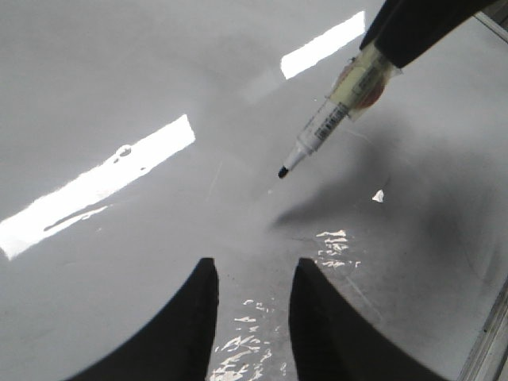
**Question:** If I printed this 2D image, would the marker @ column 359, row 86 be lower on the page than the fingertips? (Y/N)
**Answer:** N

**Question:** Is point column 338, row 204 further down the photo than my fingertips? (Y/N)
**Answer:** N

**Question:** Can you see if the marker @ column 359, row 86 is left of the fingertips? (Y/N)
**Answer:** N

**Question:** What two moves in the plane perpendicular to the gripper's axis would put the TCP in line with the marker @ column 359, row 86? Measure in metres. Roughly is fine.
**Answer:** right: 0.06 m, up: 0.04 m

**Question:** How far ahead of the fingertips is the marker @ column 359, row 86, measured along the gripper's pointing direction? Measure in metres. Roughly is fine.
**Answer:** roughly 0.12 m

